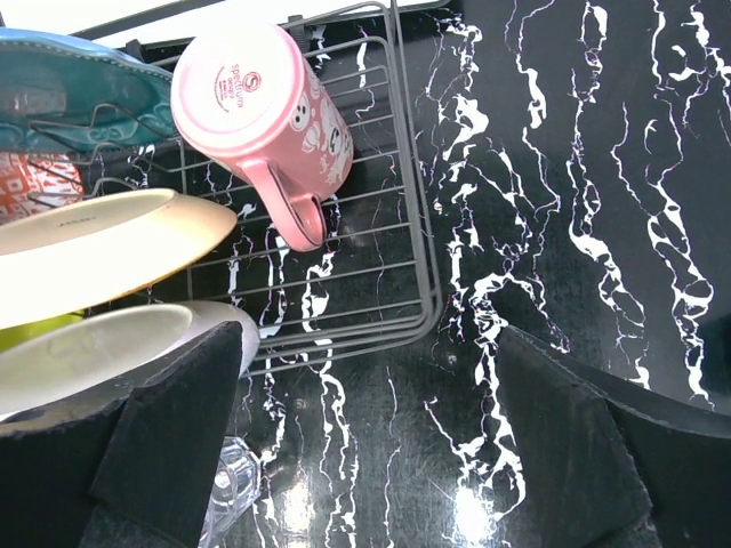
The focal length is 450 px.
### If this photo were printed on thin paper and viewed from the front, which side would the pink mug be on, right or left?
left

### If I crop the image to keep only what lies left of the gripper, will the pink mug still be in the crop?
yes

